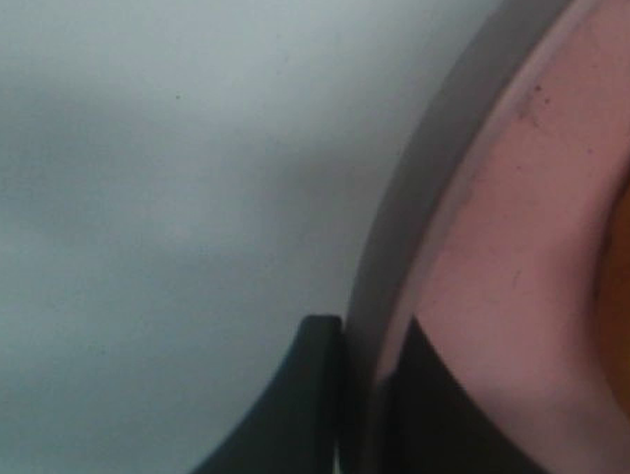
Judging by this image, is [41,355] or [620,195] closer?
[620,195]

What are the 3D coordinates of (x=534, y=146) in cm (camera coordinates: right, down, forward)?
(3.6, -1.5, 11.3)

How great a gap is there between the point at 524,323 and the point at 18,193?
5.02 inches

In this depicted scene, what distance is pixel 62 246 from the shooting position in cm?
19.0

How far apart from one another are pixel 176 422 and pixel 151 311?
0.130 feet

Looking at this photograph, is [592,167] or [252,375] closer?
[592,167]

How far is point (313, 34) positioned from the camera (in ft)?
0.621

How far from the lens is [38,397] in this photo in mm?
204

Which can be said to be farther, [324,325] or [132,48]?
[132,48]

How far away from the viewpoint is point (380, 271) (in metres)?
0.097

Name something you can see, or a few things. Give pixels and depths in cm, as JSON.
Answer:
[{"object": "pink plate", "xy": [523, 197], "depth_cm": 11.7}]

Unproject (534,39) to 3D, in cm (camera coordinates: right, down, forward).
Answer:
(2.6, -2.3, 7.9)

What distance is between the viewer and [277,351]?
22.4 centimetres

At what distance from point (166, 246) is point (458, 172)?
12.9 centimetres

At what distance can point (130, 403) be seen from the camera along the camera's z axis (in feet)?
0.702

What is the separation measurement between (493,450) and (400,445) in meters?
0.012

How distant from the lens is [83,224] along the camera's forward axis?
0.619 feet

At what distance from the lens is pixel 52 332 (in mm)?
198
